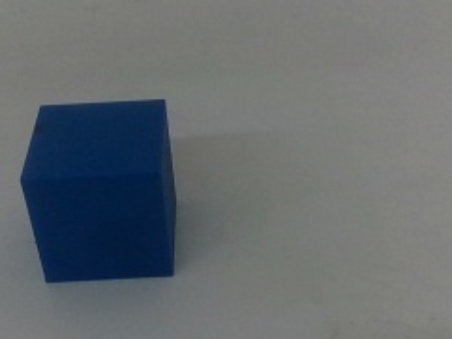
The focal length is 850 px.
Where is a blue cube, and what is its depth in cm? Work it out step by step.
Pixel: (100, 195)
Edges: (93, 103), (103, 279)
Span in pixels = sqrt((103 - 93)**2 + (279 - 103)**2) = 176 px
True span ~ 6.9 cm
Distance from the camera = focal length * true span / span in pixels = 850 * 6.9 / 176 = 33.3 cm
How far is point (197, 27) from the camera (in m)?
0.503
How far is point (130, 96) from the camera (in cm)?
44.3
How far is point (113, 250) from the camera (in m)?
0.323
